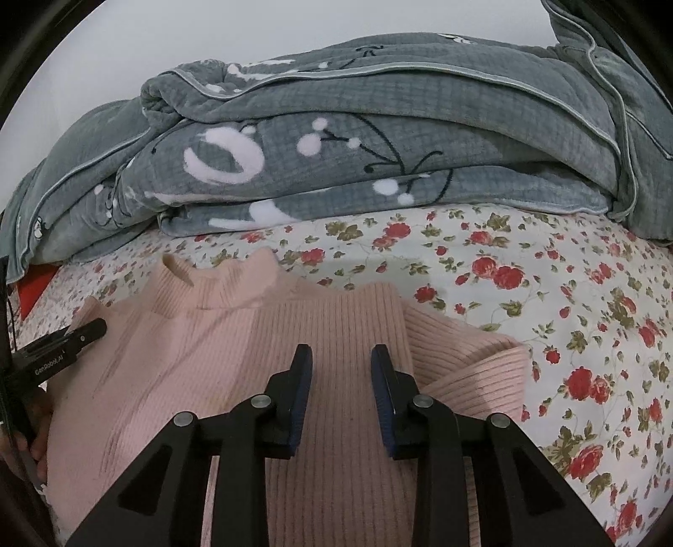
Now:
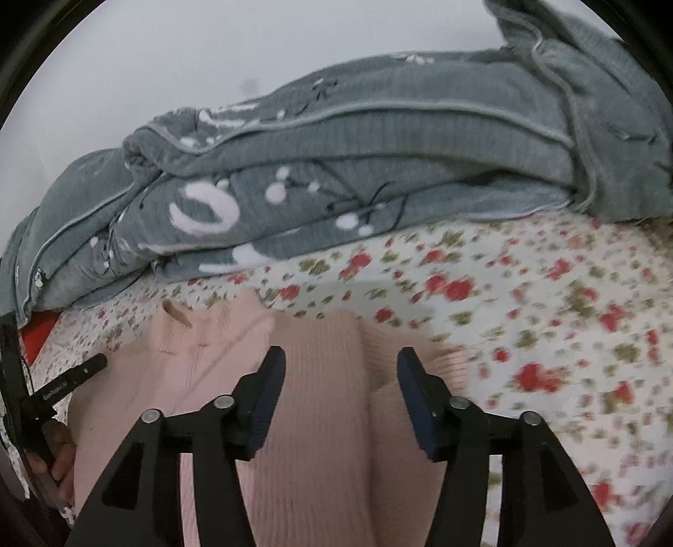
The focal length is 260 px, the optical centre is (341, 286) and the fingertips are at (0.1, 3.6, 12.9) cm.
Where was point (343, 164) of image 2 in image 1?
[390, 123]
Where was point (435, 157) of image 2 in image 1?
[488, 133]
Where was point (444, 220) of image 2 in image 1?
[488, 203]
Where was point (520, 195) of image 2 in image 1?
[565, 191]
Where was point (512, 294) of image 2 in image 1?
[560, 290]
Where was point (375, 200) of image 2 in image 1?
[419, 168]
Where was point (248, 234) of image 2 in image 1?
[271, 189]
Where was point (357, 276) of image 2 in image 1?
[394, 247]
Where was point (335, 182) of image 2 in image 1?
[378, 141]
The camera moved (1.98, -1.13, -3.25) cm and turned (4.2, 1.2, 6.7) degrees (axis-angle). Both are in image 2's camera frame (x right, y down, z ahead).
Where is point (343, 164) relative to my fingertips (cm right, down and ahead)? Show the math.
In image 1: (390, 123)
Lens distortion: too large to triangulate
Depth: about 23.0 cm
Right of the camera: about 0.1 cm
Down from the camera: about -11.7 cm
From the fingertips = (right, down, depth) - fingertips = (0.1, -11.7, 23.0) - (0.1, 3.6, 12.9) = (0.0, -15.3, 10.1) cm
Between the fingers? no
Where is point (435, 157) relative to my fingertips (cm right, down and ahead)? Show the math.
In image 1: (488, 133)
Lens distortion: too large to triangulate
Depth: about 21.9 cm
Right of the camera: about 9.1 cm
Down from the camera: about -12.5 cm
From the fingertips = (right, down, depth) - fingertips = (9.1, -12.5, 21.9) - (0.1, 3.6, 12.9) = (9.0, -16.1, 9.0) cm
Between the fingers? no
